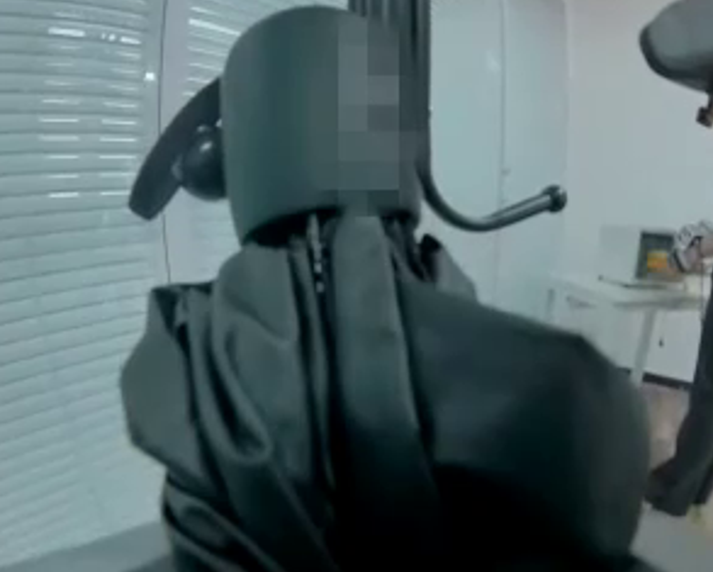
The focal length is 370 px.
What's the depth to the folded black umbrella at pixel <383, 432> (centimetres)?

5.9

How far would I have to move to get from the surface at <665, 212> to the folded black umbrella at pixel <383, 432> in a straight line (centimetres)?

250.8

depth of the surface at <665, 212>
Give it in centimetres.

175.5

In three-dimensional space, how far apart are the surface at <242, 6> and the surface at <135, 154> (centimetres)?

28.2

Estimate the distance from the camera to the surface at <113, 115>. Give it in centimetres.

39.7

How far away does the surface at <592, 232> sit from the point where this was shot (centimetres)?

197.3

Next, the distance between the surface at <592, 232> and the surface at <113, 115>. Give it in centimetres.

232.8

